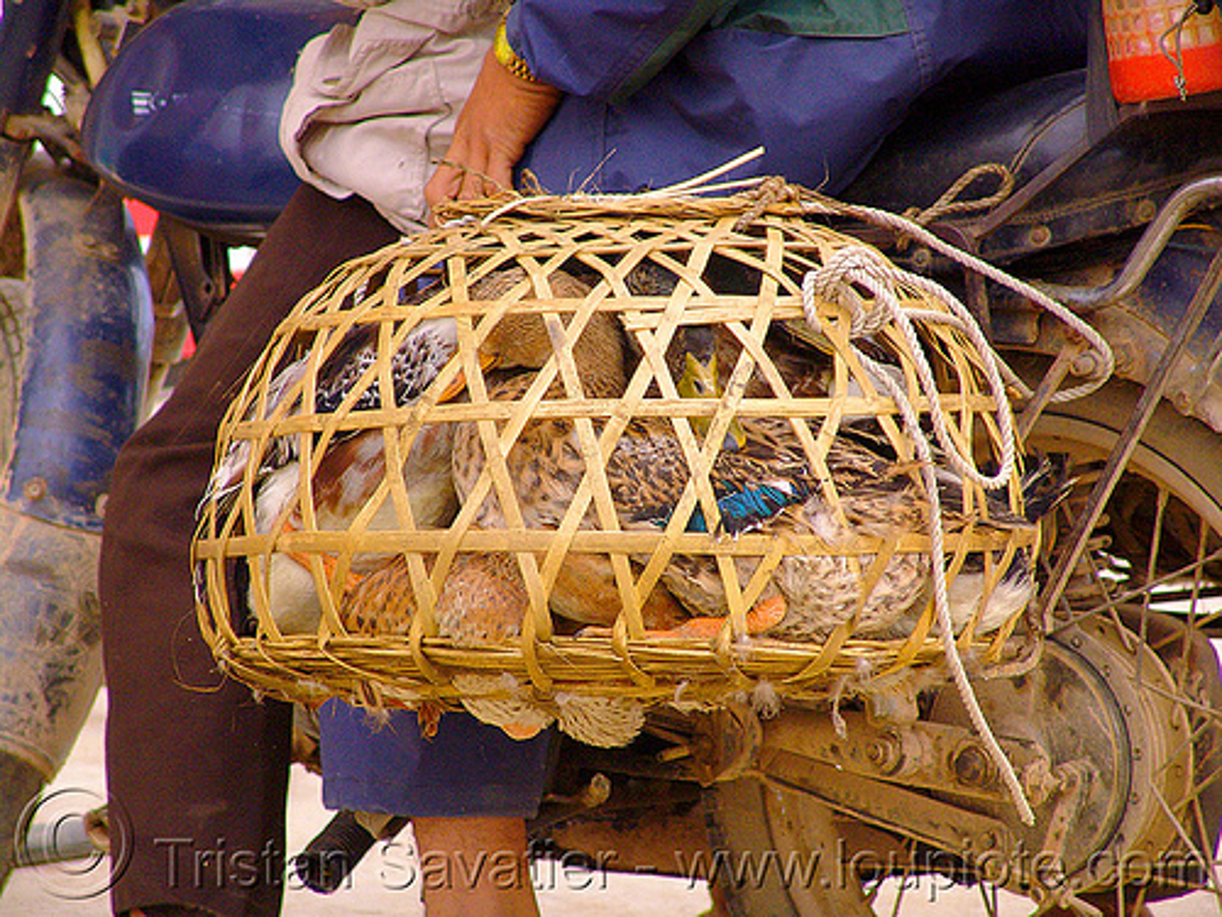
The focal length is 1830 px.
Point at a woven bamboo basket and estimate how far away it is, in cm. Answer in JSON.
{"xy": [592, 424], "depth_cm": 119.4}
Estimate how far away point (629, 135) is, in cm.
157.0
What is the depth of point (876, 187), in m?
1.606
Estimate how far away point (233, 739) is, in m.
1.697
